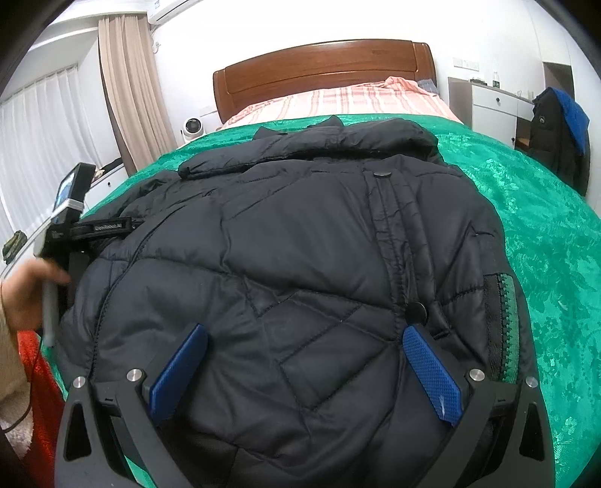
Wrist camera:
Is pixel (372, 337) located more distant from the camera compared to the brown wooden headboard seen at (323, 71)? No
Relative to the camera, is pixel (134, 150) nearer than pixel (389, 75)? No
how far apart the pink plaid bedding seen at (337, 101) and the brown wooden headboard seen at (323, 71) Approximately 0.48 metres
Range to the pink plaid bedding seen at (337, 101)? Approximately 1.27 metres
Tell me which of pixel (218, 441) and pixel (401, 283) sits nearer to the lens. Pixel (218, 441)
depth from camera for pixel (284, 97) Approximately 1.56 metres
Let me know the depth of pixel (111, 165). Approximately 1.66 metres
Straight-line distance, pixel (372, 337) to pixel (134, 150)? Approximately 2.68 metres
